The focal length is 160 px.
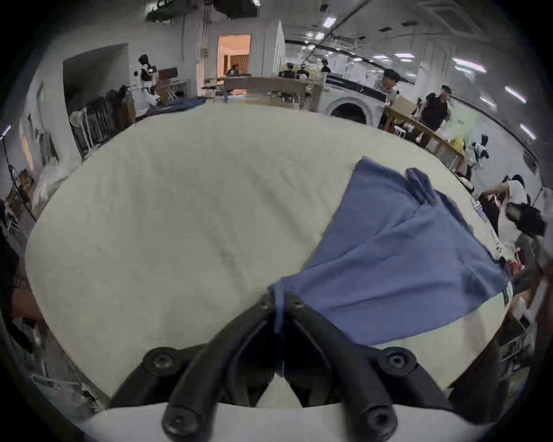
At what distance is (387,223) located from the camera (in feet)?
0.709

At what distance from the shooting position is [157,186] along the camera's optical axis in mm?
227

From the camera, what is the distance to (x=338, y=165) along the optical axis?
33.8 cm

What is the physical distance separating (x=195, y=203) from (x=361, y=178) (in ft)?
1.018

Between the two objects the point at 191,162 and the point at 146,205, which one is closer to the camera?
the point at 146,205

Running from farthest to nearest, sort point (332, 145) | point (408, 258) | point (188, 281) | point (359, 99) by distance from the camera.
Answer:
point (359, 99) > point (332, 145) > point (408, 258) > point (188, 281)

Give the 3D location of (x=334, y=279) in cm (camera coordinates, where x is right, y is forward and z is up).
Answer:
(6.3, 16.5, -6.3)

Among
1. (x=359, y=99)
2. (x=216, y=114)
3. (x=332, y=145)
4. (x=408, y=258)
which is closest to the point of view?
(x=408, y=258)

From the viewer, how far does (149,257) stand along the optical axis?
0.153 meters

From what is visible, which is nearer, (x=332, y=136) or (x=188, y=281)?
(x=188, y=281)

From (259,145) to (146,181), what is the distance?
25.3cm

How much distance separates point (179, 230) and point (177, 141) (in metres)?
0.304

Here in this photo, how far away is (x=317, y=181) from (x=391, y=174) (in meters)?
0.209

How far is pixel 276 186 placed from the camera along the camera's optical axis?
254mm

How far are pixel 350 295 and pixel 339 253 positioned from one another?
0.052 meters

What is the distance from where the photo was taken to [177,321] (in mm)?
118

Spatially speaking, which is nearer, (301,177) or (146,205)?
(146,205)

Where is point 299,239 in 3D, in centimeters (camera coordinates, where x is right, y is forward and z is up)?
(2.7, 19.5, -2.1)

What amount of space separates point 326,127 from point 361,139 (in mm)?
142

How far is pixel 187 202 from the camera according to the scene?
0.697 feet

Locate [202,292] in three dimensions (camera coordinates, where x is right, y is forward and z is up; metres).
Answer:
(-0.073, 0.141, -0.070)

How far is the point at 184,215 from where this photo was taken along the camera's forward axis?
197 millimetres

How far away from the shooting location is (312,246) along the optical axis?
191mm
